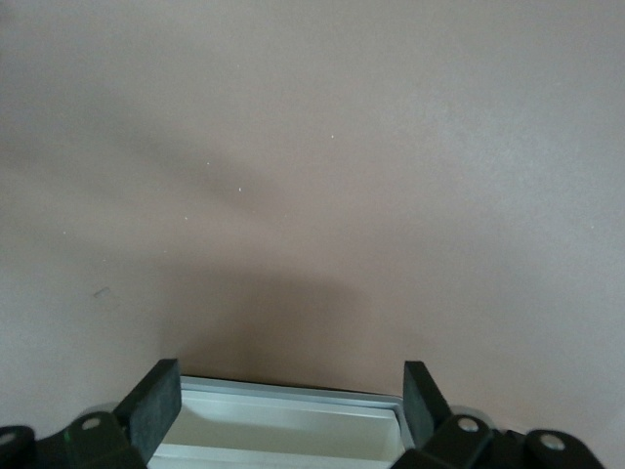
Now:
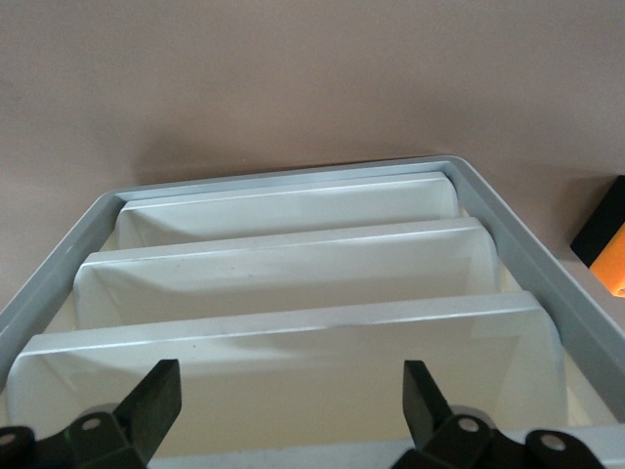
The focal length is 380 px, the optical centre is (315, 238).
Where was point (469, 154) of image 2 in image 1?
hidden
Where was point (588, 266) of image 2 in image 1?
out of view
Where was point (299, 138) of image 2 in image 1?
[302, 368]
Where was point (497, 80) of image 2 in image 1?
[436, 362]
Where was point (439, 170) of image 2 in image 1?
[391, 409]
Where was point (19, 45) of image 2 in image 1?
[137, 281]
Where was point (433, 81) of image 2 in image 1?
[397, 355]
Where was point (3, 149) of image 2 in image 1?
[88, 331]
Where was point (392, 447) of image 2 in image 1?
out of view
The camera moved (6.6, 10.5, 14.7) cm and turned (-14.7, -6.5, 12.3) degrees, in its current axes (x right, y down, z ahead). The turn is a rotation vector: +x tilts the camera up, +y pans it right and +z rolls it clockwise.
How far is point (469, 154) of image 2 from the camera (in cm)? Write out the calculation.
Same point in image 1: hidden, so can't triangulate
Depth ≈ 29.8 cm
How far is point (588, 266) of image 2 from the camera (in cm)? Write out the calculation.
Same point in image 1: out of view, so can't triangulate
Depth ≈ 32.8 cm
